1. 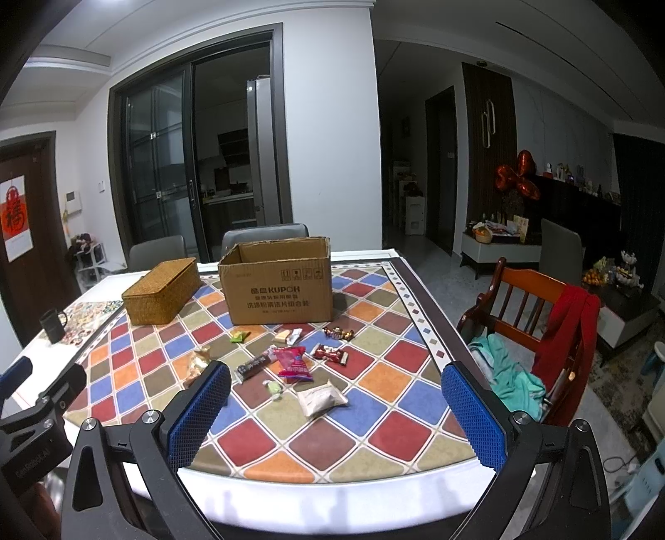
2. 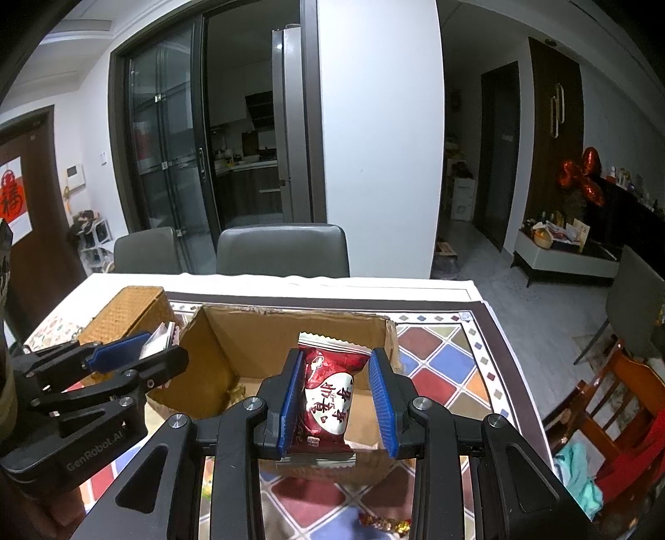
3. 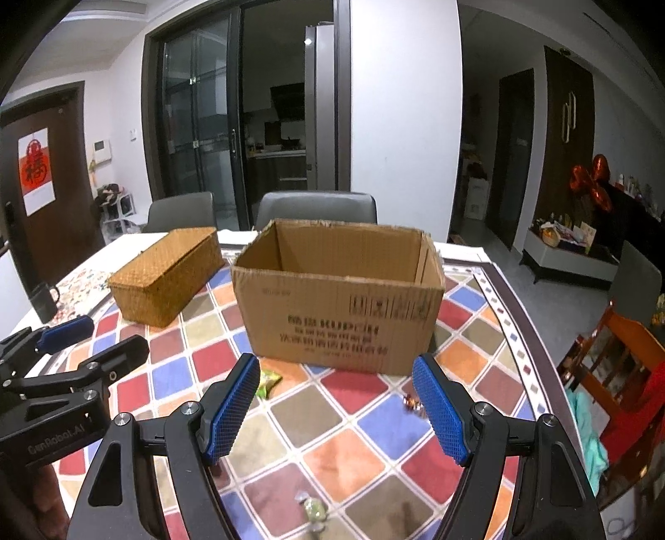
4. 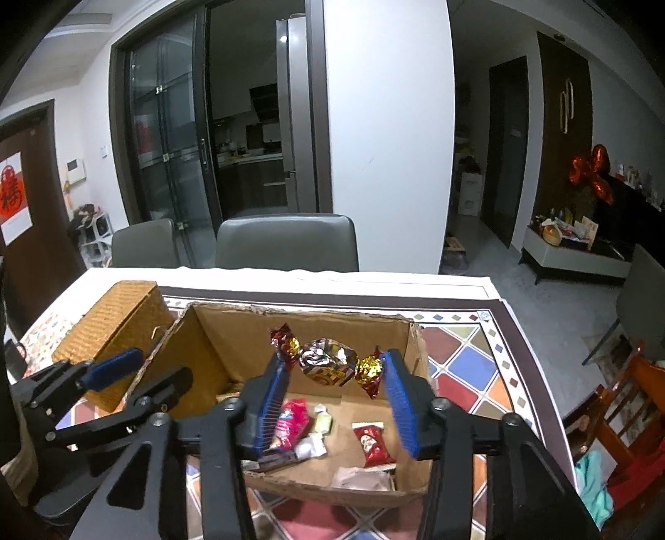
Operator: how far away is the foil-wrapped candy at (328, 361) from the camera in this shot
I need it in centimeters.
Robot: approx. 12.6 cm
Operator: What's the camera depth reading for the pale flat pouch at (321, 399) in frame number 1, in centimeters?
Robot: approx. 33.2 cm
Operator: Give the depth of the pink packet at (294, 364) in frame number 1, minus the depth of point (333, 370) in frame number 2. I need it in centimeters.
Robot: 28.6 cm
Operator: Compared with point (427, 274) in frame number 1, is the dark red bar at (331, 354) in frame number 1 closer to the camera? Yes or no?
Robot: yes
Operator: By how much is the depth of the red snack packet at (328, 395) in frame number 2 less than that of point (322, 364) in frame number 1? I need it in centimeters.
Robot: 33.1 cm
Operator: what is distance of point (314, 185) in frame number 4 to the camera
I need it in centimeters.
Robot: approx. 129.0 cm
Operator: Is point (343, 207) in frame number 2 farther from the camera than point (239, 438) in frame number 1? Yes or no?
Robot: yes
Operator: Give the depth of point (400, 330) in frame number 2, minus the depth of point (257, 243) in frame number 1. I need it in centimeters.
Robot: -15.0 cm
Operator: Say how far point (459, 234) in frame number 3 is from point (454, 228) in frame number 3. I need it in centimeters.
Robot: approx. 15.7 cm
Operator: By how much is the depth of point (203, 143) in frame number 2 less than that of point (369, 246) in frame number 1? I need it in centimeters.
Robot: 54.2 cm
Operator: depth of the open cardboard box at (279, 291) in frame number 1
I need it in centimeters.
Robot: approx. 50.6 cm
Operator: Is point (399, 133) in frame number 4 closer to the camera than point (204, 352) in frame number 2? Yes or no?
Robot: no
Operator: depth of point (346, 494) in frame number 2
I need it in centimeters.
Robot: approx. 22.3 cm
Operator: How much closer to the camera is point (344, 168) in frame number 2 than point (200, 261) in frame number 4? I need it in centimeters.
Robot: 54.8 cm
